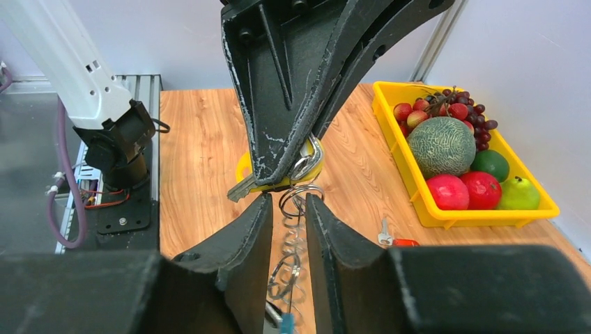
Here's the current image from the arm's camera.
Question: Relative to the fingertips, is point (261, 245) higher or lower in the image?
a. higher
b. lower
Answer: b.

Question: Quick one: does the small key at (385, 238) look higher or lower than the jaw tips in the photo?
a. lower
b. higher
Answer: a.

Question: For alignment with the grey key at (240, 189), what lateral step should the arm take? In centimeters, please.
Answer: left: 1.9 centimeters

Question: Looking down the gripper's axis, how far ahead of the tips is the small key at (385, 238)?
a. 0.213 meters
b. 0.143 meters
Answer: b.

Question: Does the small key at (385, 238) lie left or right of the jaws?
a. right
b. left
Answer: a.

